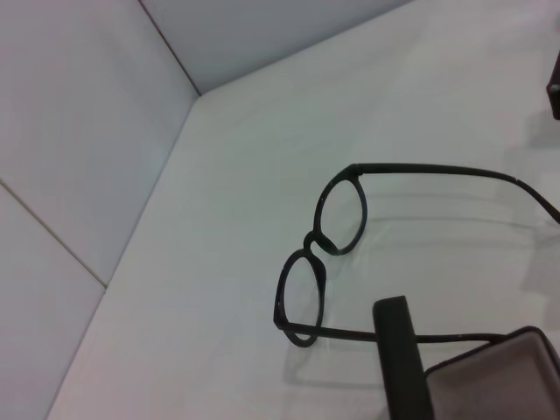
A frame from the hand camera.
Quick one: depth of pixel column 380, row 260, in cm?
37.8 centimetres from the camera.
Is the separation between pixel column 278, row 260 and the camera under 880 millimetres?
Yes
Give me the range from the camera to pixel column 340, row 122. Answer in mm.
It's 548 millimetres away.
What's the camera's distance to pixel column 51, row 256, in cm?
It's about 46.2 centimetres away.
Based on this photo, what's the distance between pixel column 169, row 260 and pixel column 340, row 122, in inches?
Just about 8.7 inches.
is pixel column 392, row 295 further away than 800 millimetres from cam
No
